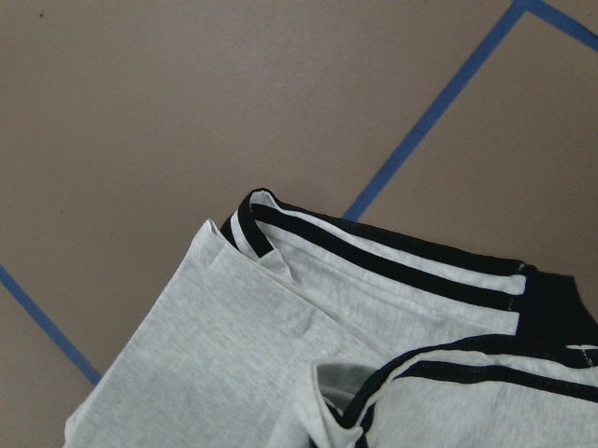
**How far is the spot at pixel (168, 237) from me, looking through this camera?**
322mm

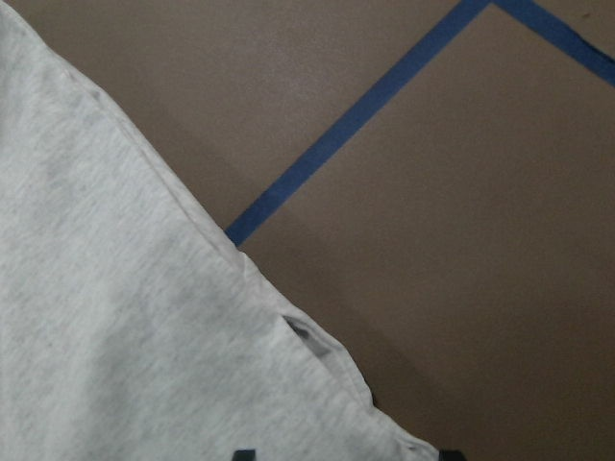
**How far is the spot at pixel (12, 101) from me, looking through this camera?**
234mm

